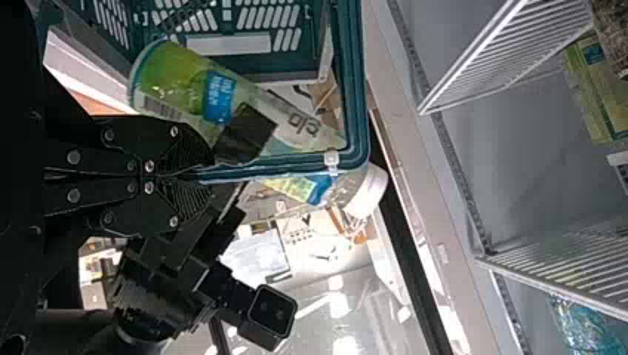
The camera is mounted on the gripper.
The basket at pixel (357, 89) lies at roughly 20 cm from the camera.
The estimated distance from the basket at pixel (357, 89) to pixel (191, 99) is 11 cm.
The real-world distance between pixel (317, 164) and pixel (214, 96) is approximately 8 cm.
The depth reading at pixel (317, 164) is 20 cm.
